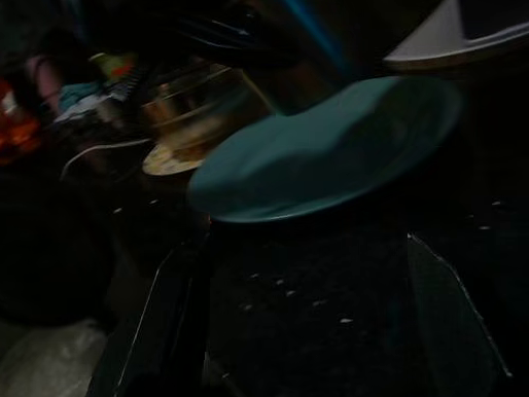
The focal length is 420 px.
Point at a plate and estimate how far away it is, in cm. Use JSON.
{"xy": [286, 167], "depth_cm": 33.4}
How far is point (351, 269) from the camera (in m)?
0.207
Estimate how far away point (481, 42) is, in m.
0.389
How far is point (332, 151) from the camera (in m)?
0.322
